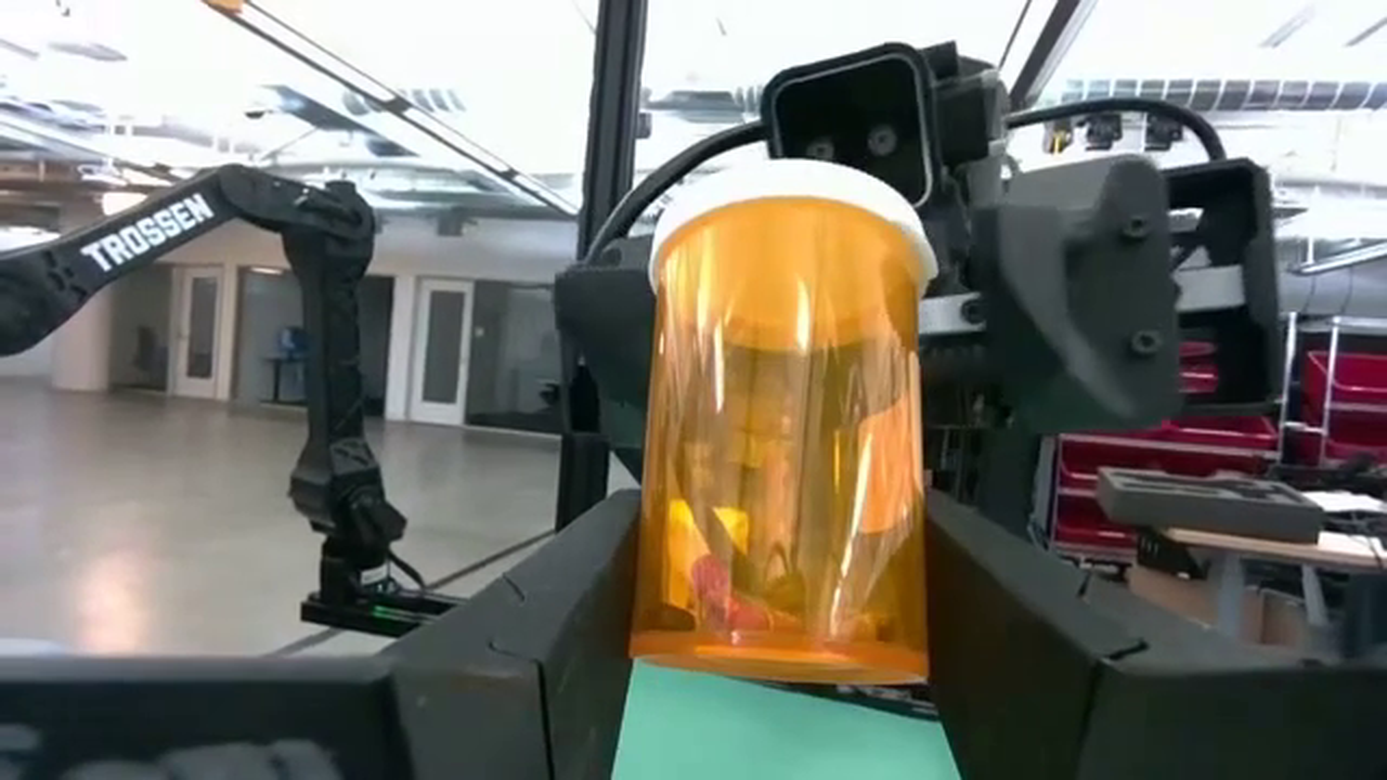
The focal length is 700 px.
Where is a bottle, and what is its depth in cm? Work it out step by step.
Location: (792, 258)
Edges: (778, 680), (789, 162)
Span in pixels = √((789 - 778)² + (680 - 162)²) = 518 px
Real span ≈ 7.0 cm
Depth = focal length × real span / span in pixels = 700 × 7.0 / 518 = 9.5 cm
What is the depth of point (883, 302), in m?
0.097
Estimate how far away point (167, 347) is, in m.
5.096
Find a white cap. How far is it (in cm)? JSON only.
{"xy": [763, 180], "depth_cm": 10.0}
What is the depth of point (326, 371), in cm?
64.8
